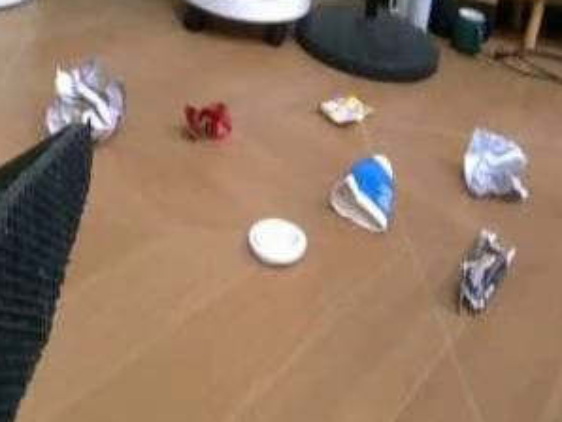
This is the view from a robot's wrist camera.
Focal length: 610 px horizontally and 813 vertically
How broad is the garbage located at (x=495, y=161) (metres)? 0.12
